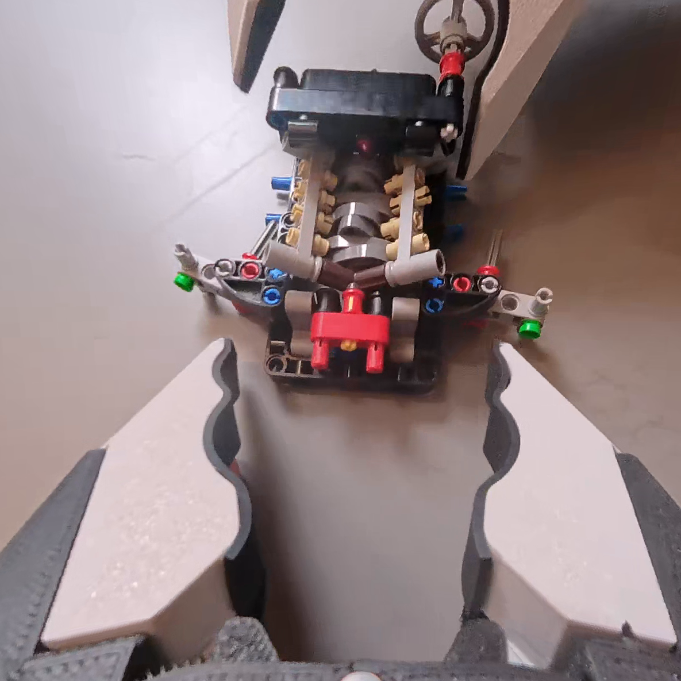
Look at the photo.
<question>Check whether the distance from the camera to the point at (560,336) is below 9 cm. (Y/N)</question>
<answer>N</answer>
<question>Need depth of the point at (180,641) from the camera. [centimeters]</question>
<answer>approximately 6.2 cm</answer>
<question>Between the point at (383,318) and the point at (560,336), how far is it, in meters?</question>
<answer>approximately 0.068 m</answer>
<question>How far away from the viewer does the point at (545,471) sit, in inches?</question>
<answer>approximately 3.2 in</answer>
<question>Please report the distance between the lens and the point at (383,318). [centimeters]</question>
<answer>approximately 13.3 cm</answer>
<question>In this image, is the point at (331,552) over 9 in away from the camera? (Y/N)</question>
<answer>N</answer>
